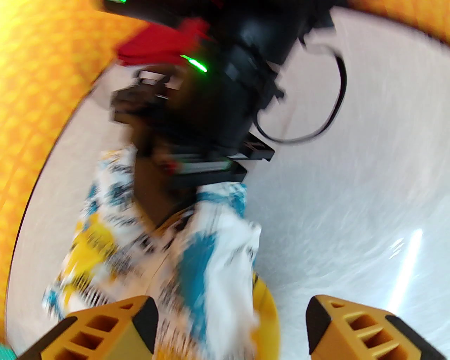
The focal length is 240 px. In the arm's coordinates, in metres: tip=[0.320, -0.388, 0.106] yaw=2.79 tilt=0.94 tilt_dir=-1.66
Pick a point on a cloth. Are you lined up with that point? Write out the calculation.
Cloth: at (194, 264)
Going straight down, the gripper lands at: (234, 293)
Offset right in the image ≈ -0.017 m
Offset up in the image ≈ 0.016 m
Image right, in the arm's axes = (cos(yaw), sin(yaw)) = (cos(2.79), sin(2.79)) = (-0.939, 0.344)
Image up, in the arm's axes = (-sin(yaw), cos(yaw)) = (-0.344, -0.939)
Move = offset right × image right + offset up × image up = -0.017 × (-0.939, 0.344) + 0.016 × (-0.344, -0.939) = (0.010, -0.021) m
Goal = tip + move = (0.320, -0.388) + (0.010, -0.021) = (0.330, -0.409) m
Distance to move = √(0.010² + (-0.021)²) = 0.023 m
Lined up (within 0.02 m)? 0.023 ≥ 0.02, so no
